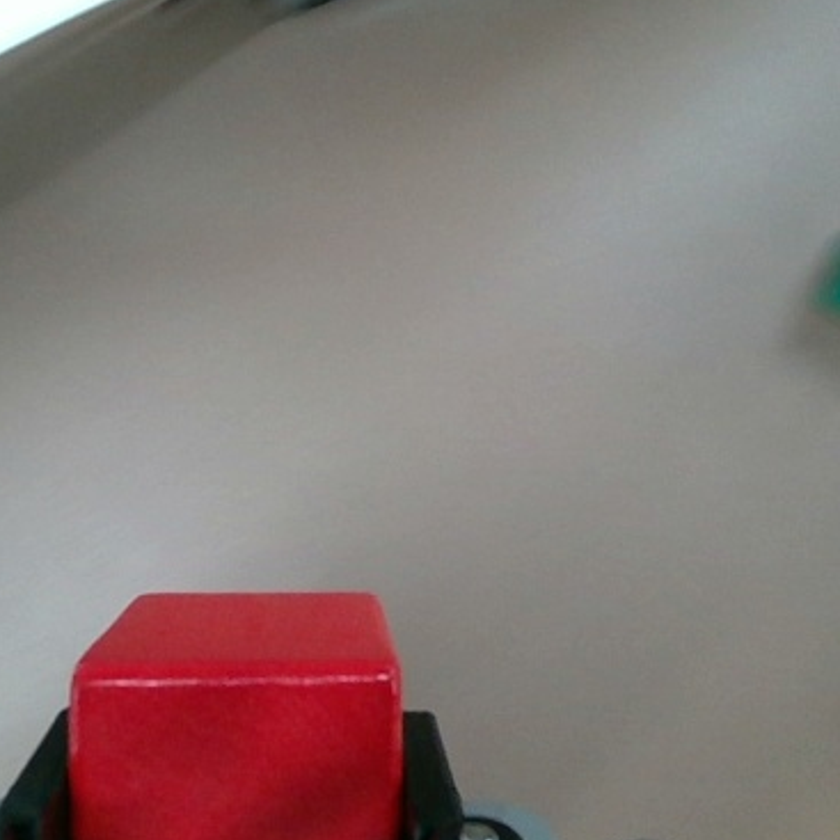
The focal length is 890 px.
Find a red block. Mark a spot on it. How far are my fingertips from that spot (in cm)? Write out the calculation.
Where the fingertips would meet: pixel (244, 757), depth: about 16.4 cm
Red block: pixel (234, 719), depth: about 12.7 cm
Ahead = object depth - fingertip depth = 12.7 - 16.4 = -3.7 cm
Right of the fingertips: about 0.1 cm
Down from the fingertips: about -2.0 cm
Straight-line distance = sqrt(ahead^2 + right^2 + down^2) = sqrt((-3.7)^2 + 0.1^2 + (-2.0)^2) = 4.2 cm
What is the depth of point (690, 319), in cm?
45.4
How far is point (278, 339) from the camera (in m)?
0.414
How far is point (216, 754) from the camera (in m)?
0.127
